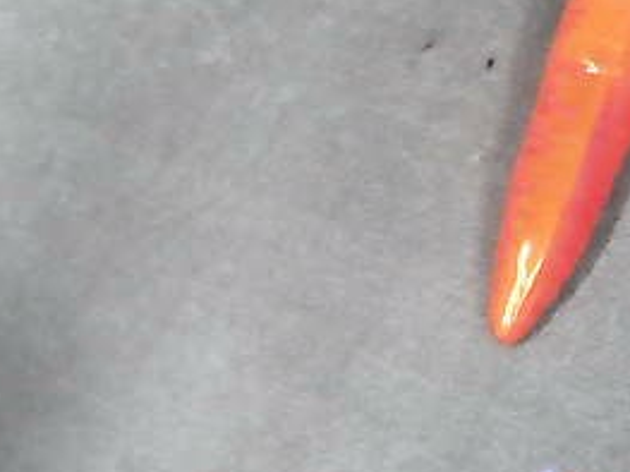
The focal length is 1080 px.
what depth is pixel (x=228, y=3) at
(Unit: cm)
About 44.3 centimetres.
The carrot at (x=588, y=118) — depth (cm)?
About 35.7 centimetres.
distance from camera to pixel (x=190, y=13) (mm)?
About 445 millimetres.
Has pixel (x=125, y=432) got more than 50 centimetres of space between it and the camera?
No.
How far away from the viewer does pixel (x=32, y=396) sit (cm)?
About 38.1 centimetres.
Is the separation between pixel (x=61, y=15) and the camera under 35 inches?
Yes.
